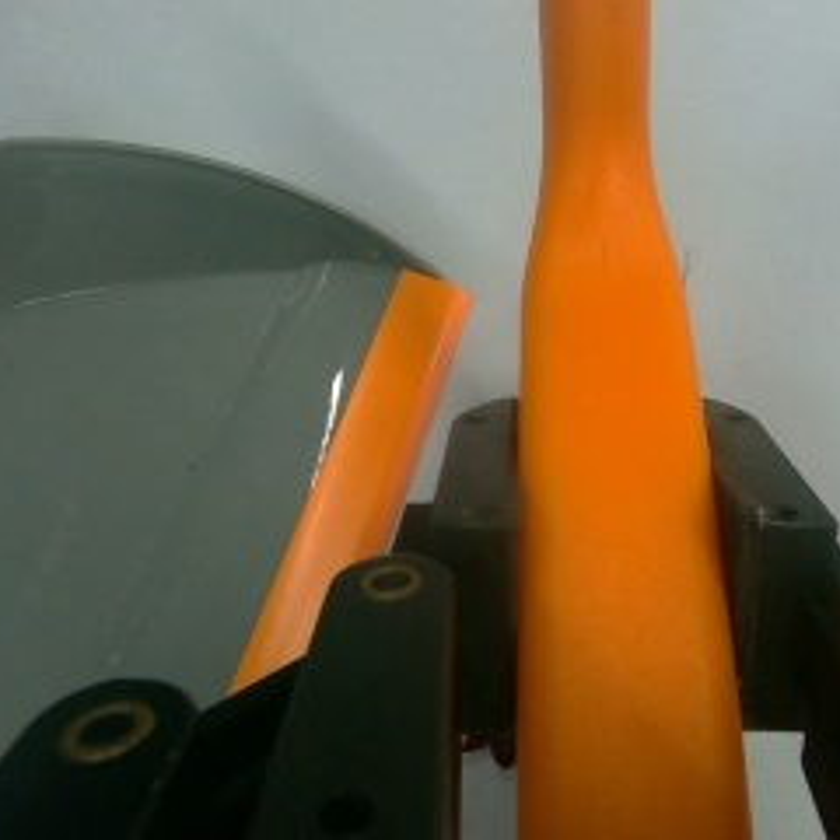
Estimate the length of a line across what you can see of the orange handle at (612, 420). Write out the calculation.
Real size ≈ 2.2 cm
Opposite edges: (519, 420), (701, 420)
Size in the image = 701 - 519 = 182 px
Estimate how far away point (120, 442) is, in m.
0.162
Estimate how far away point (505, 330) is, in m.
0.175
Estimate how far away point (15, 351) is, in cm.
17.2
